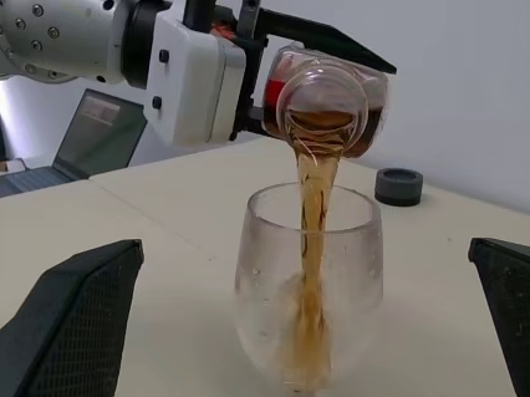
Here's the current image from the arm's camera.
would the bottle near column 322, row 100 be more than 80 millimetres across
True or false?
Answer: false
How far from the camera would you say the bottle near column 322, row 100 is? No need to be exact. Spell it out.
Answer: one hundred ninety-six millimetres
